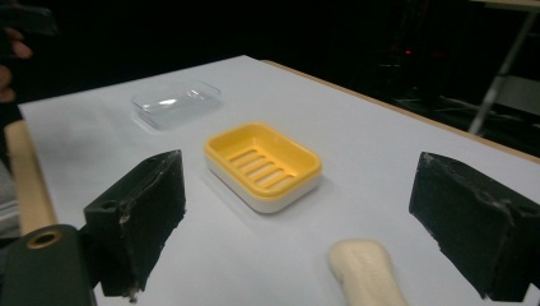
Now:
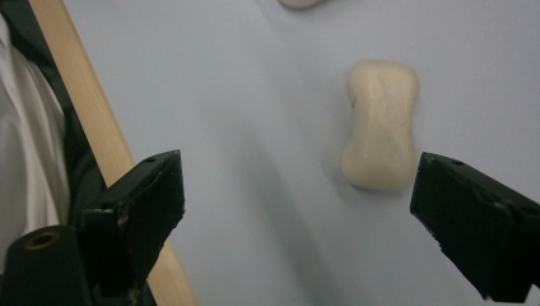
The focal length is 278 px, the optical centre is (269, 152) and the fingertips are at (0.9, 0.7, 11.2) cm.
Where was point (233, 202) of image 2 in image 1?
out of view
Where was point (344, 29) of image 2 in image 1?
[314, 222]
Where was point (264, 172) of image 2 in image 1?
out of view
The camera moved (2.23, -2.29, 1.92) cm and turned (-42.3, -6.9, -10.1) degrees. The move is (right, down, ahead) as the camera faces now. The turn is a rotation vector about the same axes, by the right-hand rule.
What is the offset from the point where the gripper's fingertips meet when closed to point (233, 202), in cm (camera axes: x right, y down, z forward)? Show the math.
Same point in image 1: out of view, so can't triangulate
Depth ≈ 20.1 cm
Right of the camera = (x - centre x) * depth / focal length = (233 - 269) * 20.1 / 278 = -2.6 cm
Down from the camera = (y - centre y) * depth / focal length = (202 - 152) * 20.1 / 278 = 3.6 cm
From the fingertips = (right, down, depth) - fingertips = (-2.6, 3.6, 20.1) - (0.9, 0.7, 11.2) = (-3.5, 2.9, 8.9) cm
Would closing now pinch that exact spot? no
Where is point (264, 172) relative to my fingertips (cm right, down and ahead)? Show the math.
Same point in image 1: out of view, so can't triangulate
Depth ≈ 20.5 cm
Right of the camera = (x - centre x) * depth / focal length = (264 - 269) * 20.5 / 278 = -0.4 cm
Down from the camera = (y - centre y) * depth / focal length = (172 - 152) * 20.5 / 278 = 1.5 cm
From the fingertips = (right, down, depth) - fingertips = (-0.4, 1.5, 20.5) - (0.9, 0.7, 11.2) = (-1.3, 0.8, 9.3) cm
Would closing now pinch that exact spot? no
